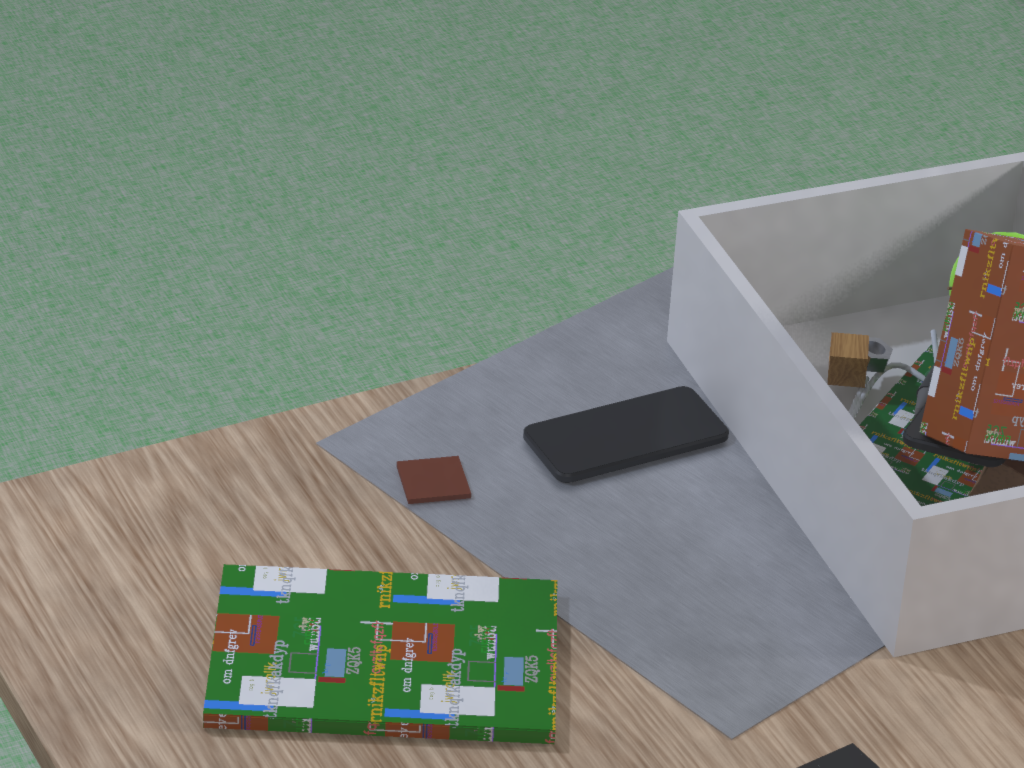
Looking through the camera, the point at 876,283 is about 2.72 metres away.
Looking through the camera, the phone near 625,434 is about 2.57 metres away.
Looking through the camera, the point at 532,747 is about 2.30 metres away.
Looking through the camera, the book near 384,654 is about 2.35 metres away.
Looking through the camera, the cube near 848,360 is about 2.60 metres away.
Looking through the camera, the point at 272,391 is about 4.05 metres away.
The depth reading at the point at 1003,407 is 2.39 metres.
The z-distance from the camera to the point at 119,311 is 4.17 metres.
